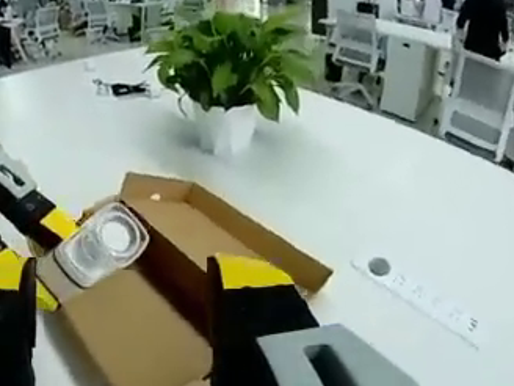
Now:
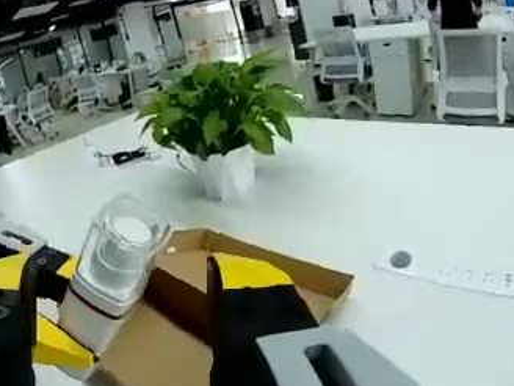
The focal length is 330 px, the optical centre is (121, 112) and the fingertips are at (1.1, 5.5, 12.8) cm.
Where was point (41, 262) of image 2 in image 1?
[29, 208]
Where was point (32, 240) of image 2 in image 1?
[24, 182]
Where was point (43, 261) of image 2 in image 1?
[31, 206]
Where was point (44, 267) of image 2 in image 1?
[31, 214]
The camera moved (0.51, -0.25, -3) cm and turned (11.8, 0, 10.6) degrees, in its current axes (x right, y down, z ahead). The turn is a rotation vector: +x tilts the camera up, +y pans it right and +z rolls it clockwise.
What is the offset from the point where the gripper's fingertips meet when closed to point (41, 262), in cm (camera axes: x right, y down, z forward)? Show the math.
Same point in image 1: (29, 208)
Lens distortion: too large to triangulate
Depth by eye: about 18.5 cm
Right of the camera: about -4.9 cm
Down from the camera: about 9.3 cm
From the fingertips = (right, down, depth) - fingertips = (-4.9, 9.3, 18.5) - (1.1, 5.5, 12.8) = (-6.0, 3.8, 5.7) cm
Is that point where the fingertips would close? no
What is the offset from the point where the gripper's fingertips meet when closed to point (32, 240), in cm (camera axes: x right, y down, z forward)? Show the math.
Same point in image 1: (24, 182)
Lens distortion: too large to triangulate
Depth by eye: about 20.4 cm
Right of the camera: about -6.0 cm
Down from the camera: about 8.6 cm
From the fingertips = (right, down, depth) - fingertips = (-6.0, 8.6, 20.4) - (1.1, 5.5, 12.8) = (-7.1, 3.1, 7.6) cm
Is that point where the fingertips would close? no
